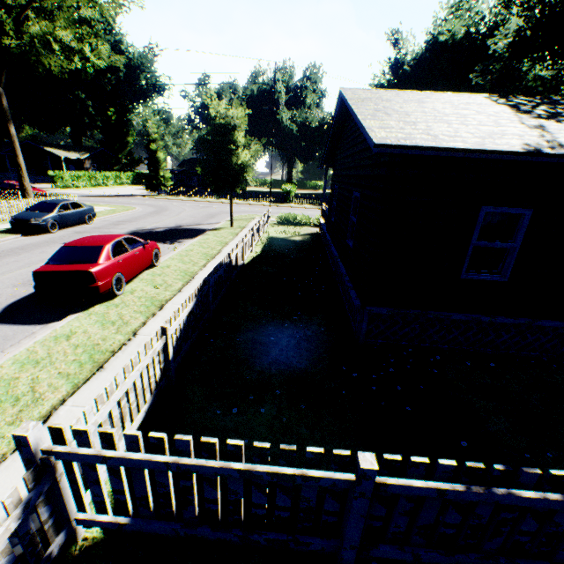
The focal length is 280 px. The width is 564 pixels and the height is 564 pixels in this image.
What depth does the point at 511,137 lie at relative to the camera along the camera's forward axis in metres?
4.94

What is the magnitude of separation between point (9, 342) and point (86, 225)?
15068 mm

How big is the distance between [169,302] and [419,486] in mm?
7707

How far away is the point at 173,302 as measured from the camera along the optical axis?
28.2 feet

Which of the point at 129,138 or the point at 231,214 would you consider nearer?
the point at 231,214

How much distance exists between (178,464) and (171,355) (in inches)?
113

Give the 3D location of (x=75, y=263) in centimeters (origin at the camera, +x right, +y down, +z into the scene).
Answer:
(-581, -53, 793)

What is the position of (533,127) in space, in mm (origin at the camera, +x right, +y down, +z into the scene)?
(5081, -3124, 5695)

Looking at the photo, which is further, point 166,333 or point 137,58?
point 137,58

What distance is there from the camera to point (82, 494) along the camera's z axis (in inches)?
117

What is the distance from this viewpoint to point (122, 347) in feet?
20.8

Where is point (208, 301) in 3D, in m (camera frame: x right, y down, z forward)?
(-1.98, 0.53, 7.59)

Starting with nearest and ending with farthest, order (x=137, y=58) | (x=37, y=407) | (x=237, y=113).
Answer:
(x=37, y=407), (x=237, y=113), (x=137, y=58)

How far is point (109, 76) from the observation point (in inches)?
2057

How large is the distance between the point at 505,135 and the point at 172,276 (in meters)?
10.2

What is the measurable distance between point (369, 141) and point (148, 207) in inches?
1111

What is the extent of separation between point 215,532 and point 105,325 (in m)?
5.82

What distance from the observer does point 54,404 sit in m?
4.77

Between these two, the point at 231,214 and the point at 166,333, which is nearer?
the point at 166,333

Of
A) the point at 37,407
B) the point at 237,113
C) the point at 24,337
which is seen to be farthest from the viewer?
the point at 237,113

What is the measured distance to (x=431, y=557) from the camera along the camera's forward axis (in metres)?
2.92

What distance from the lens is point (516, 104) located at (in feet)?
26.5

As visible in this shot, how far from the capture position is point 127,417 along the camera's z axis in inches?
161
